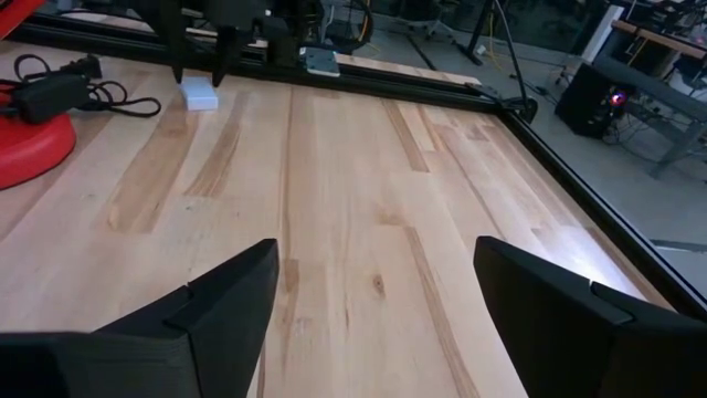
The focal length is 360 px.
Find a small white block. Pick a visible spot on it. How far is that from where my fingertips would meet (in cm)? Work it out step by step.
Where the fingertips would meet: at (387, 258), depth ≈ 10.9 cm
Small white block: at (197, 88), depth ≈ 43.4 cm
Ahead = object depth − fingertip depth = 43.4 − 10.9 = 32.5 cm
Right of the fingertips ≈ -19.8 cm
Down from the fingertips ≈ -14.9 cm
Total distance = √(ahead² + right² + down²) = √(32.5² + (-19.8)² + (-14.9)²) = 40.9 cm
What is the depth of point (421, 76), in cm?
64.1
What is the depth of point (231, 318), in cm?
7.4
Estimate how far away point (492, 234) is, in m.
0.354
